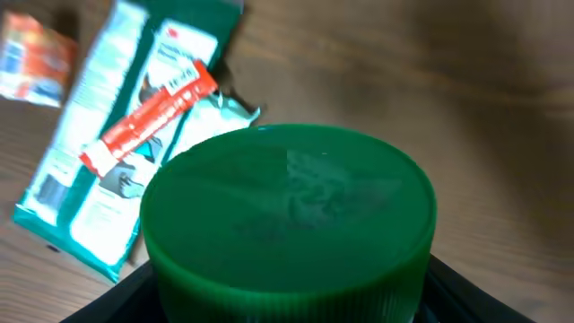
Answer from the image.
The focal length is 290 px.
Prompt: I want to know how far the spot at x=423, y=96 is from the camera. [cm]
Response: The spot at x=423, y=96 sits about 29.3 centimetres away.

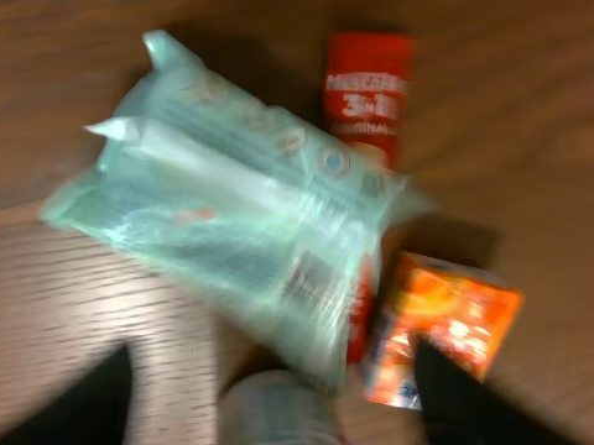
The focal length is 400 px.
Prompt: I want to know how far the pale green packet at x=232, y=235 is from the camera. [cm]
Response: The pale green packet at x=232, y=235 sits about 15.3 centimetres away.

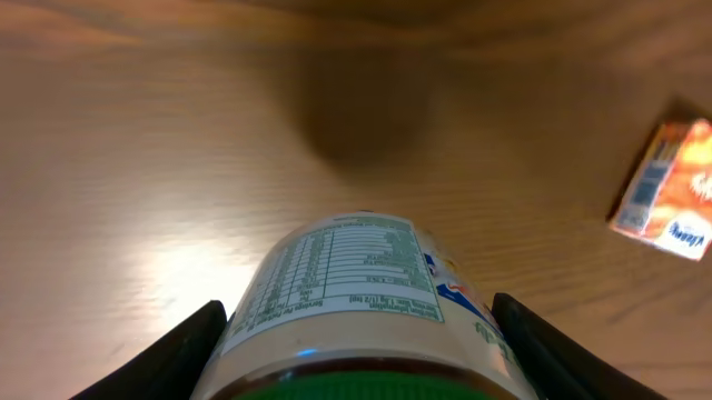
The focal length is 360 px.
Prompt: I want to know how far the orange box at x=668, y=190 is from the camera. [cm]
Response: The orange box at x=668, y=190 sits about 21.3 centimetres away.

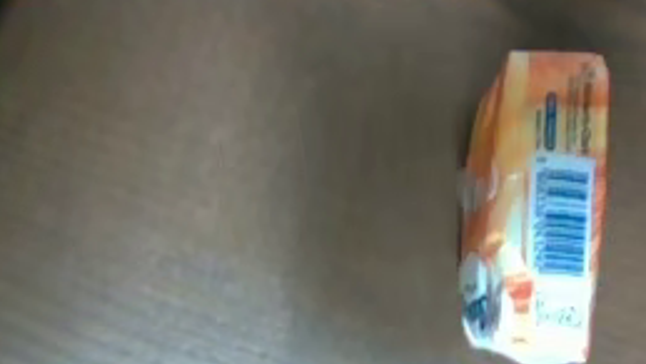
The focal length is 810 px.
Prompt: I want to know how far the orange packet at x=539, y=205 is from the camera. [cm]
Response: The orange packet at x=539, y=205 sits about 19.0 centimetres away.

